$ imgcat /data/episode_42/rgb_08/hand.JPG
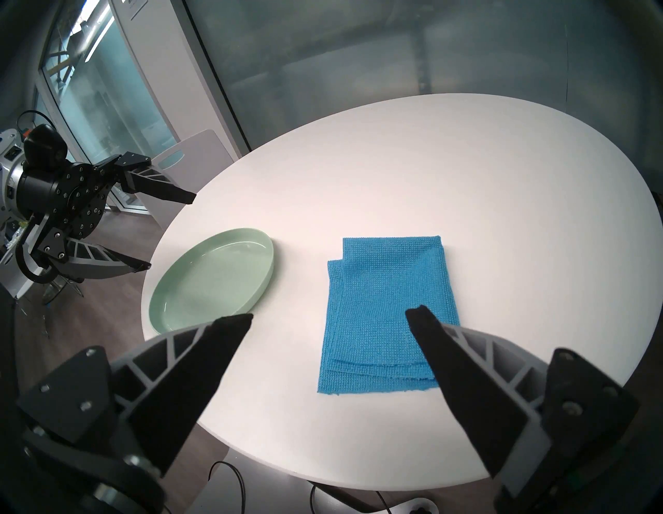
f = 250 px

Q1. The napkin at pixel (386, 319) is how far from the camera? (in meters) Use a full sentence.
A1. The camera's distance to the napkin at pixel (386, 319) comes out to 0.219 m.

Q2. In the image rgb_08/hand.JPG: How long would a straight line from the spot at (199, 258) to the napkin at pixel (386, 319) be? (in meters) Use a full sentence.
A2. The segment joining the spot at (199, 258) and the napkin at pixel (386, 319) has a length of 0.311 m.

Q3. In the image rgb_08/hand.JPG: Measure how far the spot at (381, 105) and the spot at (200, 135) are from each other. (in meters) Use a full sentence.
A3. The distance of the spot at (381, 105) from the spot at (200, 135) is about 0.801 m.

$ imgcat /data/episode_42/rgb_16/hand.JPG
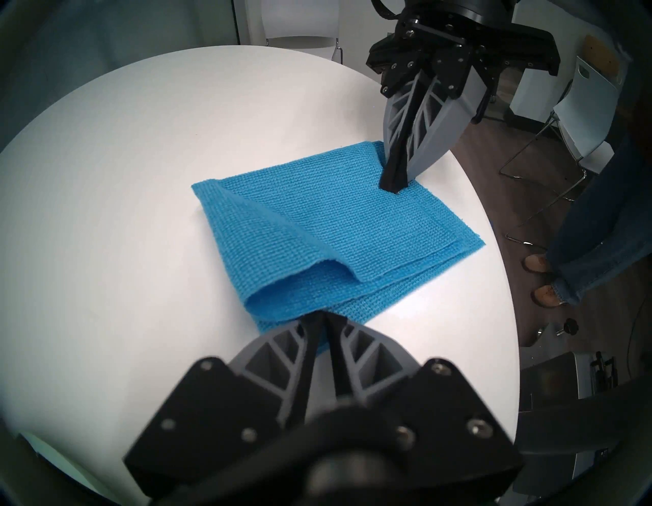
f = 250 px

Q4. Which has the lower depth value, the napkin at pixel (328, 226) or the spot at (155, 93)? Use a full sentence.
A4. In the depth comparison of the napkin at pixel (328, 226) and the spot at (155, 93), the closer one is the napkin at pixel (328, 226).

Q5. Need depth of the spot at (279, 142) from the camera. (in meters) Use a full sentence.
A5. Looking through the camera, the spot at (279, 142) is about 0.215 m away.

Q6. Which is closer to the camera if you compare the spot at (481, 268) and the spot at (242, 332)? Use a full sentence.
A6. In this photo, of the spot at (481, 268) and the spot at (242, 332), the one closer to the camera is the spot at (242, 332).

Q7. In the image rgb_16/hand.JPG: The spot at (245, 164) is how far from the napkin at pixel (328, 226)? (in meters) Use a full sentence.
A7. Going straight from the napkin at pixel (328, 226) to the spot at (245, 164) covers 0.096 m.

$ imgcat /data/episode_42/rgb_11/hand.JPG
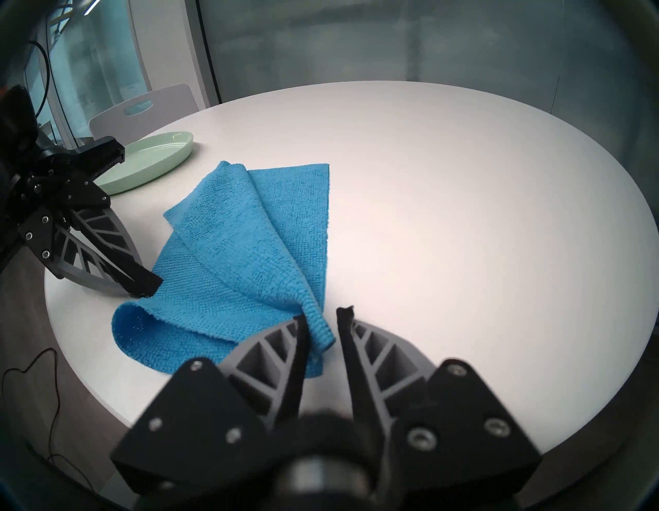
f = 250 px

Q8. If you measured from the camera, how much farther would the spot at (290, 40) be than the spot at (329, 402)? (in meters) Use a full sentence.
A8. How much farther the spot at (290, 40) is than the spot at (329, 402) from the camera: 0.740 m.

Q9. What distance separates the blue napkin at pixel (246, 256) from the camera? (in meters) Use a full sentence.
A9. The camera's distance to the blue napkin at pixel (246, 256) comes out to 0.165 m.

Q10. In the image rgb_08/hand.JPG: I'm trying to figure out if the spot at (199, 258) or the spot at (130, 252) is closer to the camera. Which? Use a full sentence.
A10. Of the spot at (199, 258) and the spot at (130, 252), the shallower in depth is the spot at (199, 258).

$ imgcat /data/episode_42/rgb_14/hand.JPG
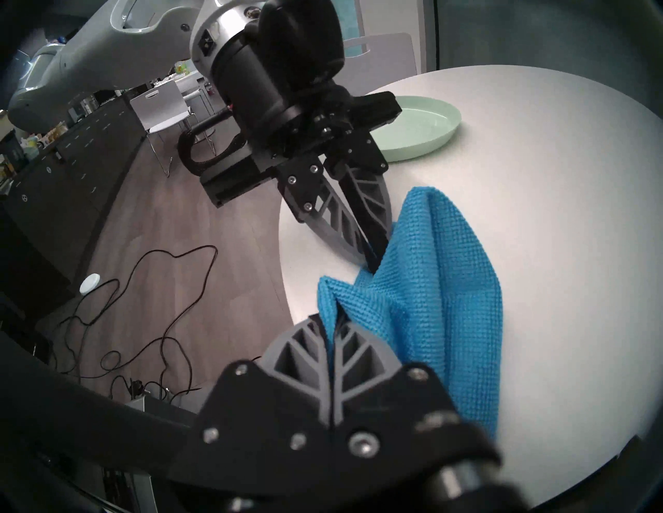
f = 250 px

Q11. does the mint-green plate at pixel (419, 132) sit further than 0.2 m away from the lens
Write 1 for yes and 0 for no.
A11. 1

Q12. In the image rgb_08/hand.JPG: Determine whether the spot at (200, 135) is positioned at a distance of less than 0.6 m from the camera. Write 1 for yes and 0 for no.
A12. 0

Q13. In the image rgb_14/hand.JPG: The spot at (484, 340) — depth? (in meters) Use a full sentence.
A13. The distance between the lens and the spot at (484, 340) is 0.113 m.

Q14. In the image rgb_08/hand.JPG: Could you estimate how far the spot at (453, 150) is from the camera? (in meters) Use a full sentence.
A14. The distance between the lens and the spot at (453, 150) is 0.423 m.

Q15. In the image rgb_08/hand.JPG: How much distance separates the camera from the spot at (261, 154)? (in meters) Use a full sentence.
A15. Looking through the camera, the spot at (261, 154) is about 0.691 m away.

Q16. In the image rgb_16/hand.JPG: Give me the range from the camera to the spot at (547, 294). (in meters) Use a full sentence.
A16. The spot at (547, 294) is at a depth of 0.860 m.

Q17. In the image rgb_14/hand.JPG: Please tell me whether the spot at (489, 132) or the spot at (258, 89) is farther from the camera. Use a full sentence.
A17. In terms of distance to the camera, between the spot at (489, 132) and the spot at (258, 89) the larger belongs to the spot at (489, 132).

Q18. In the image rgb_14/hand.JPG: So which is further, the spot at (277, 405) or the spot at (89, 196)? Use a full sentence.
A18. In terms of distance to the camera, between the spot at (277, 405) and the spot at (89, 196) the larger belongs to the spot at (89, 196).

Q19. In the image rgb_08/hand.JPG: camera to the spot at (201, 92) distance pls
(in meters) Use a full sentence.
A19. Judging by eye, the spot at (201, 92) is 1.109 m from the camera.

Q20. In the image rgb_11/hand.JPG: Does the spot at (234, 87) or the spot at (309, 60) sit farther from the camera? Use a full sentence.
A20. Of the spot at (234, 87) and the spot at (309, 60), the camera is farther from the spot at (234, 87).

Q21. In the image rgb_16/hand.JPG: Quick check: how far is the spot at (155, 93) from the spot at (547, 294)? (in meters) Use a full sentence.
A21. The Euclidean distance from the spot at (155, 93) to the spot at (547, 294) measures 1.323 m.

